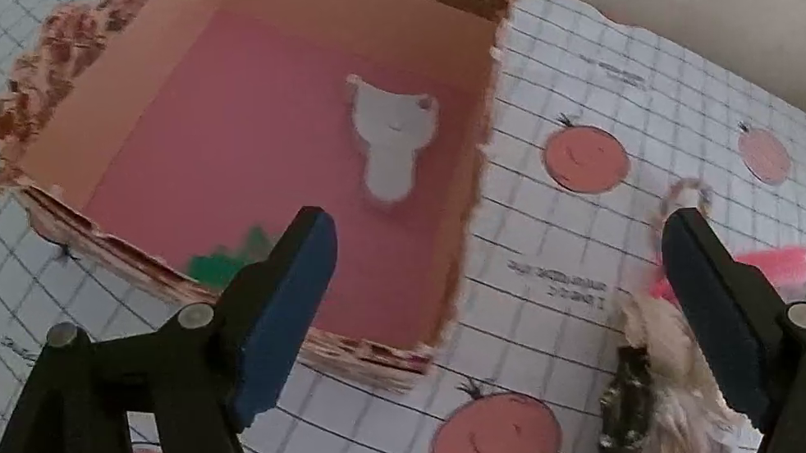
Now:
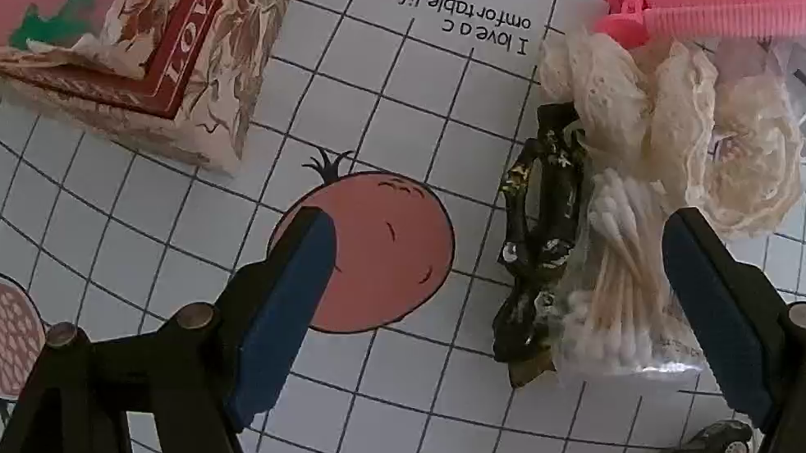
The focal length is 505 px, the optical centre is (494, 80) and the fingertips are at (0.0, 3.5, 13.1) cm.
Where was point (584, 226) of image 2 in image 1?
[652, 422]
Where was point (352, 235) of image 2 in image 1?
[490, 432]
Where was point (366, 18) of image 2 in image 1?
[495, 285]
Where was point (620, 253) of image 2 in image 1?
[675, 436]
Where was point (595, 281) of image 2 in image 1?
out of view
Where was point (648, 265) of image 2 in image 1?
[693, 441]
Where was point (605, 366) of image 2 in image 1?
out of view
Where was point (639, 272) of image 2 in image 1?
[687, 445]
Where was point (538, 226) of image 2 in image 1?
[620, 423]
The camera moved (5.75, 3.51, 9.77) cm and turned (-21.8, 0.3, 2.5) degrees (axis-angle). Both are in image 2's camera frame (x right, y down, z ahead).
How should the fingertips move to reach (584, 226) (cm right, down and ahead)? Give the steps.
In image 1: (652, 422)
Lens distortion: too large to triangulate
Depth ≈ 16.6 cm
Right of the camera ≈ 3.1 cm
Down from the camera ≈ 5.0 cm
Offset = (right, down, depth) − fingertips = (3.1, 5.0, 16.6) − (0.0, 3.5, 13.1) = (3.1, 1.5, 3.5) cm
Would closing now pinch that exact spot? no
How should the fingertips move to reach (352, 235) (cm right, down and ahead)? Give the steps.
In image 1: (490, 432)
Lens distortion: too large to triangulate
Depth ≈ 17.9 cm
Right of the camera ≈ -5.4 cm
Down from the camera ≈ 5.8 cm
Offset = (right, down, depth) − fingertips = (-5.4, 5.8, 17.9) − (0.0, 3.5, 13.1) = (-5.4, 2.3, 4.8) cm
Would closing now pinch that exact spot? no
